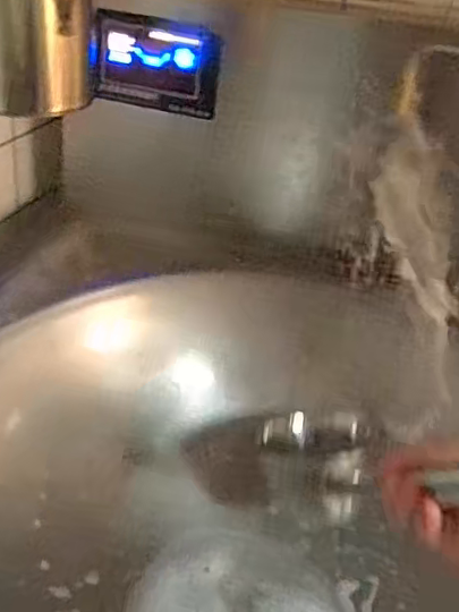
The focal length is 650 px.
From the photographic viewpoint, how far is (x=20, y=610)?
0.741m

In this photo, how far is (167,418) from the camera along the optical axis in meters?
0.928

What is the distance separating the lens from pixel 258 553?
0.939 metres

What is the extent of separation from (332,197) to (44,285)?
18.65 inches

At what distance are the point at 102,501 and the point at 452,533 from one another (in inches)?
21.06

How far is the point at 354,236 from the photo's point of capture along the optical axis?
1029mm

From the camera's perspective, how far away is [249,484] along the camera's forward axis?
0.954 meters

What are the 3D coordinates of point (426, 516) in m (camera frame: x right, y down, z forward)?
(0.121, 0.128, 0.437)

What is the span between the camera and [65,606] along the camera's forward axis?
78.5cm

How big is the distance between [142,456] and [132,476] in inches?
1.14

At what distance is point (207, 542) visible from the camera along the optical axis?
92.8 centimetres

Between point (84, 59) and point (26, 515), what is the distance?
0.532 metres

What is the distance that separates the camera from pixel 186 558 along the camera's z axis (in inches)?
35.30

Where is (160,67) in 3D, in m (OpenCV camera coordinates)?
(-0.113, -0.390, 1.023)

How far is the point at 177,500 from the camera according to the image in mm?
923

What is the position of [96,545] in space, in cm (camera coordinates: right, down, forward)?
(-16.9, 29.8, 85.4)

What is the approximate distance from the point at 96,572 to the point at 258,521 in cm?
23.2
